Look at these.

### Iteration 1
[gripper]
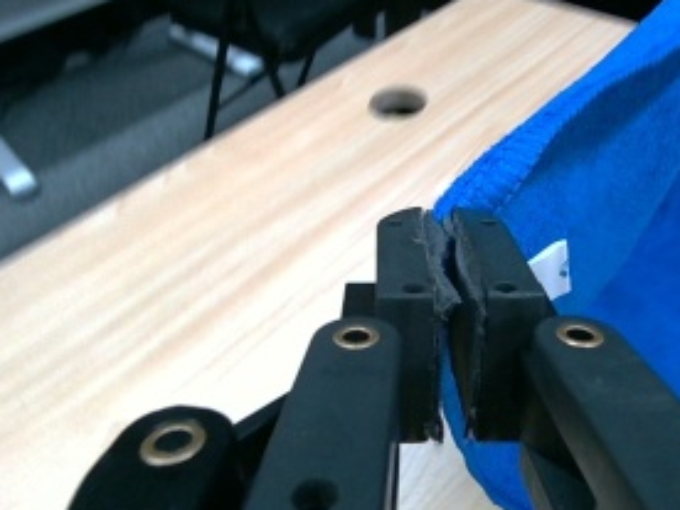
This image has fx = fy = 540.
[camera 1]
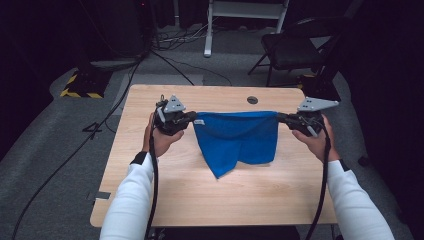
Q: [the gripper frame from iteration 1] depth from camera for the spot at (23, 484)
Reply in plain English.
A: Its depth is about 0.28 m.

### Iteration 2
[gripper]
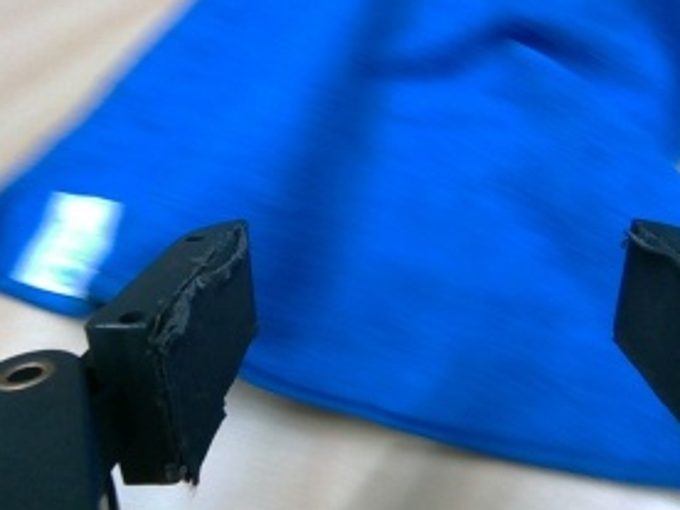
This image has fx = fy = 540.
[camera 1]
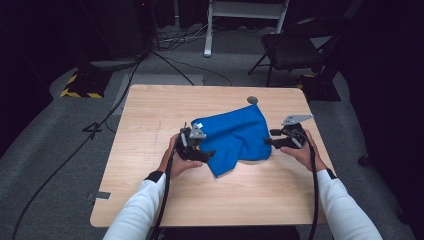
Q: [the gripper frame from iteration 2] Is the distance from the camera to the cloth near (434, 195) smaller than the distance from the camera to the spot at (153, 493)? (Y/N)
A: N
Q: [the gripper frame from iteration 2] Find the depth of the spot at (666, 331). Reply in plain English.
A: The depth is 0.09 m.
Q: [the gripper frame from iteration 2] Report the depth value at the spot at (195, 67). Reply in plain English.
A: Close to 0.23 m.
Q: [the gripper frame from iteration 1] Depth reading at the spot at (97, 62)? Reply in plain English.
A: Close to 2.06 m.
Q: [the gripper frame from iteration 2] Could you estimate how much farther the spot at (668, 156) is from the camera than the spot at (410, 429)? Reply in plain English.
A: It's 0.04 m farther away.
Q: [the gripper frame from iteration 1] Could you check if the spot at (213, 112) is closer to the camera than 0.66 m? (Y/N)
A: N
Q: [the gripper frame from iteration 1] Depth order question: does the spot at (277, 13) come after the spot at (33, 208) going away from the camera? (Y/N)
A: N
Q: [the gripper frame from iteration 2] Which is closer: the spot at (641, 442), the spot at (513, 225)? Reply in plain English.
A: The spot at (641, 442), by the look of it.
